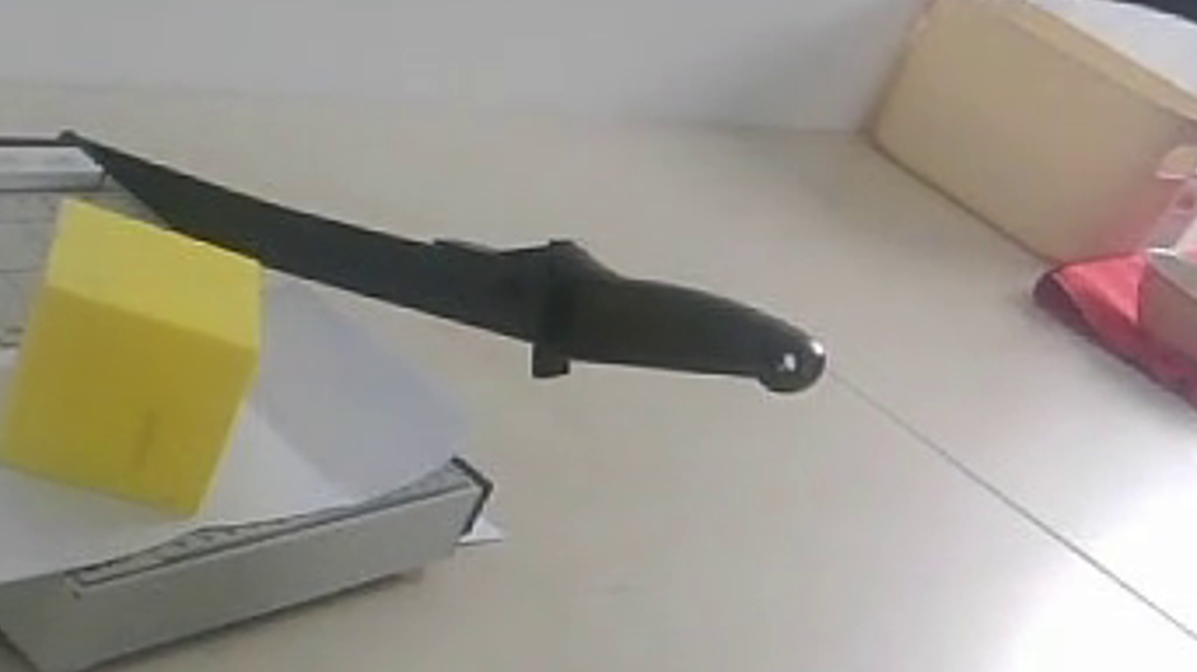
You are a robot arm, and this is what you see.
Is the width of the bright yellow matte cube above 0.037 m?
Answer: Yes.
